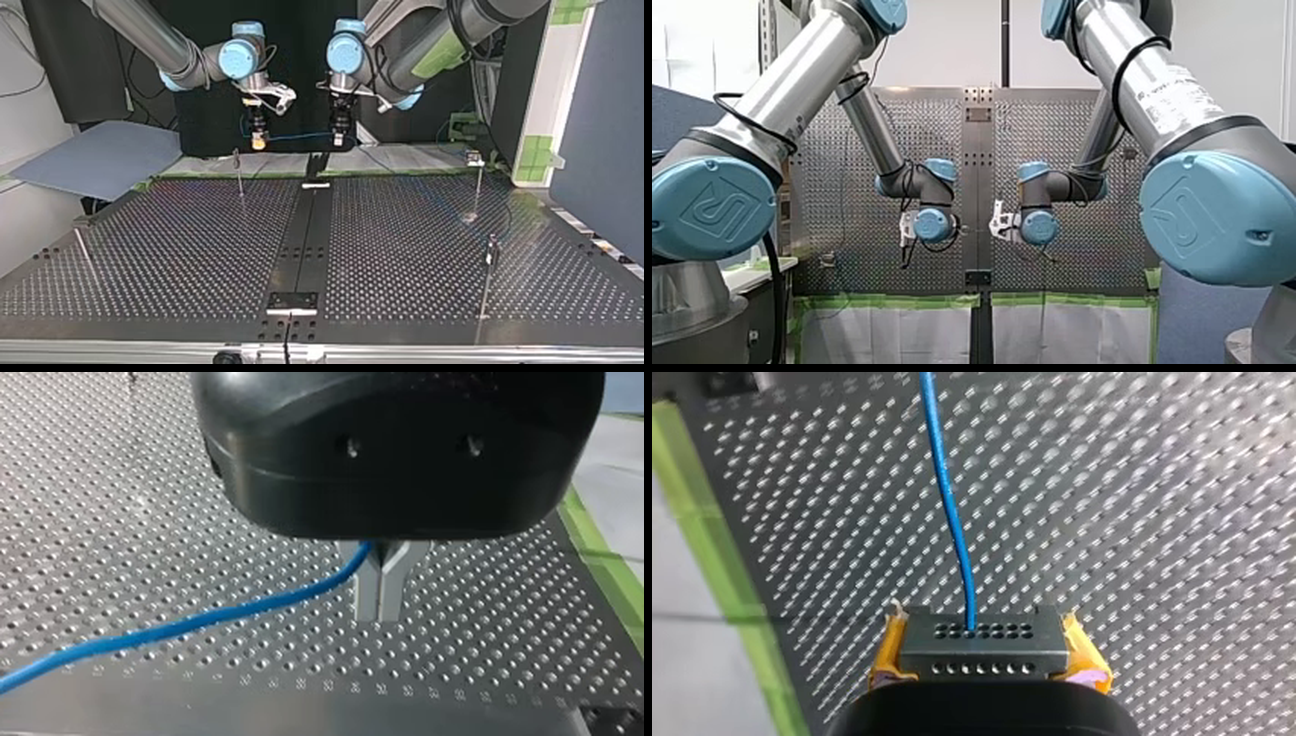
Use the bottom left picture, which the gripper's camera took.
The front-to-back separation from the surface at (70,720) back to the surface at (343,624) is 0.101 meters.
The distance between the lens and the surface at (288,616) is 0.448 meters.
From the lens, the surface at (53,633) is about 0.404 meters away.
